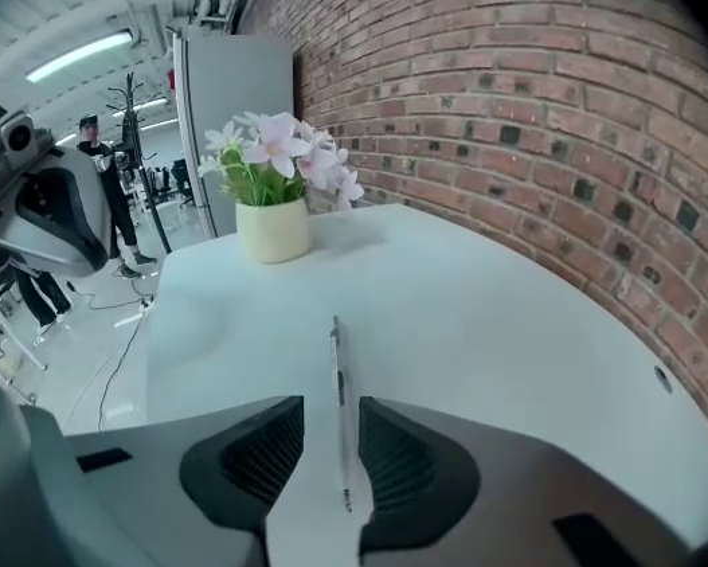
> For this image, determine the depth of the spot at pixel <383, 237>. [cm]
Around 38.4 centimeters
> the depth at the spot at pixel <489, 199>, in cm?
Around 43.7 centimeters
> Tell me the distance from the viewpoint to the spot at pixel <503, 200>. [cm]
Around 41.1 centimeters
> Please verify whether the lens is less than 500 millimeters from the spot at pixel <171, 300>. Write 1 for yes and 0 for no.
1
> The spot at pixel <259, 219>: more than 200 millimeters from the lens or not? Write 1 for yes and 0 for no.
1
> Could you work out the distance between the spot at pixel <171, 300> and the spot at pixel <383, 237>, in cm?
Around 36.2 centimeters
